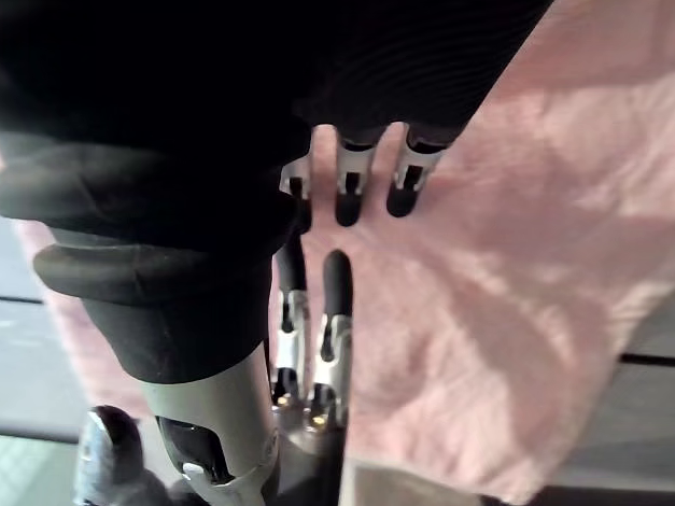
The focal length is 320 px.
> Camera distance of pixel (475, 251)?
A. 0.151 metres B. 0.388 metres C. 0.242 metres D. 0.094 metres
C
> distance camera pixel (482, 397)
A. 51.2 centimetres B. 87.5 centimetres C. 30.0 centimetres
C
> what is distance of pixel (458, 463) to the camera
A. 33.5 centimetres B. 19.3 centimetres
A
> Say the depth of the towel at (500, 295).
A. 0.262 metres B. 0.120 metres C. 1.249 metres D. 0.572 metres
A
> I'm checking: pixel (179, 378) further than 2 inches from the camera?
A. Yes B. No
A
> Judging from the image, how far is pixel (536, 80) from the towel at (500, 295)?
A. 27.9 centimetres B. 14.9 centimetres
B
